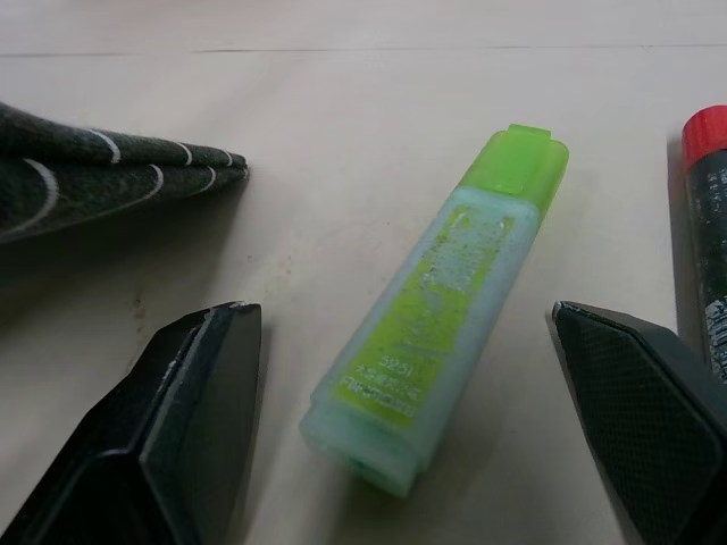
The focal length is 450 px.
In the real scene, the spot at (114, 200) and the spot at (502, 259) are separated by 7.8 centimeters, point to point.
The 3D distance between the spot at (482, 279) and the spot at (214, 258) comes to 7.2 centimeters.
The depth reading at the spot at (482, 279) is 9.4 centimeters.
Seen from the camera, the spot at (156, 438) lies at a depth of 5.5 centimeters.
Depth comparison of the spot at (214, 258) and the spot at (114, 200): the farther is the spot at (214, 258).
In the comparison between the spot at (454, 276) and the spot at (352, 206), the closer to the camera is the spot at (454, 276).
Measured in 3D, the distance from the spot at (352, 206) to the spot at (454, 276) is 5.0 centimeters.
